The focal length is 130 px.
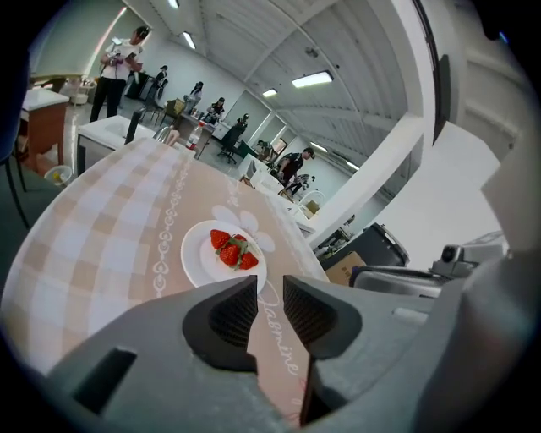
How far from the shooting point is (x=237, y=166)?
398.9cm

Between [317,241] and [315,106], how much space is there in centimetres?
375.2

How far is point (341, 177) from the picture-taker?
4220 mm

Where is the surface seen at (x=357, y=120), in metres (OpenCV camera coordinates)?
(1.792, -1.938, 1.989)

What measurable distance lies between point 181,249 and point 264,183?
1275 mm

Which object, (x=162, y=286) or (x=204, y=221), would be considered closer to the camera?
(x=162, y=286)

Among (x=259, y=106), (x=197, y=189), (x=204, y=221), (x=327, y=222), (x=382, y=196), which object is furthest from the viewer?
(x=259, y=106)

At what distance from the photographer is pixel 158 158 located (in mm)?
246

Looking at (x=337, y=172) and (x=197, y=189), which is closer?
(x=197, y=189)

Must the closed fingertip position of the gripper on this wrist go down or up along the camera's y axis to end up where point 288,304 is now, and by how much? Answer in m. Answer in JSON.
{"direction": "down", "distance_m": 0.023}

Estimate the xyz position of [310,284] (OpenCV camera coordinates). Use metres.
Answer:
(0.027, 0.048, 0.078)

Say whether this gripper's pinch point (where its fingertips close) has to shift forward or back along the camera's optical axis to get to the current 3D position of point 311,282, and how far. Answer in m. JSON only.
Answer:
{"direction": "back", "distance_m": 0.030}

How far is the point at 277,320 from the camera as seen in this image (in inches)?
6.81

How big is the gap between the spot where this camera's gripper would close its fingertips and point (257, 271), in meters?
0.133

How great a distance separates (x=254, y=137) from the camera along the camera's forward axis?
16.088 feet

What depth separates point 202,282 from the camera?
0.149 metres

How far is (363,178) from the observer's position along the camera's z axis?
114.4 cm

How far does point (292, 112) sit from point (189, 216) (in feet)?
17.743

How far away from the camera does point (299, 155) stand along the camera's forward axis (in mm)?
2491

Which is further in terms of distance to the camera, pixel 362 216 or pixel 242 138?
pixel 242 138

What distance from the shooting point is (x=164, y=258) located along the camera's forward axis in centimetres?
13.6

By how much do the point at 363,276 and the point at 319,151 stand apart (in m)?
5.448

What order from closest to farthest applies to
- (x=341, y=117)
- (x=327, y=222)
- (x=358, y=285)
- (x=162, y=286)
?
(x=358, y=285) → (x=162, y=286) → (x=327, y=222) → (x=341, y=117)

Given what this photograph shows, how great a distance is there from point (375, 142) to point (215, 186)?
12.109 ft

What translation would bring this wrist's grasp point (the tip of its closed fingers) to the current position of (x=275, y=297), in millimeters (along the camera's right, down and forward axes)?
(2, 101, 100)

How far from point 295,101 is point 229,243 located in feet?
16.126

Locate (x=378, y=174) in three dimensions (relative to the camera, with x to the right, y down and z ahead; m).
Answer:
(1.088, -0.396, 1.035)
